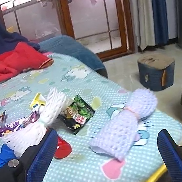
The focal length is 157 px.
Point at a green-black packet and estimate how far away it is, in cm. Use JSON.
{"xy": [79, 114], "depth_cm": 29.4}
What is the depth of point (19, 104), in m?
0.384
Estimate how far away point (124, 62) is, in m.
1.955
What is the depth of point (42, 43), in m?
1.437
